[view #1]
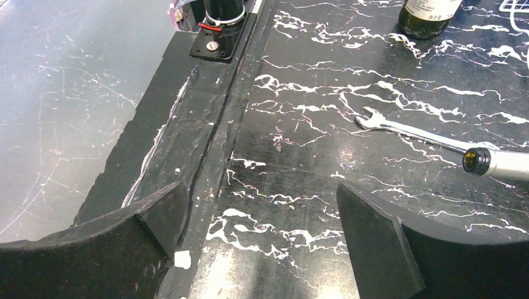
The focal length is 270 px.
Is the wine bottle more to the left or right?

Right.

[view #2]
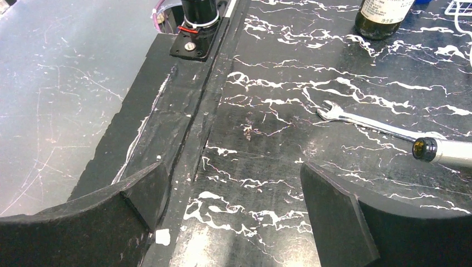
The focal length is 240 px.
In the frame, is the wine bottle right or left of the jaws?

Right.

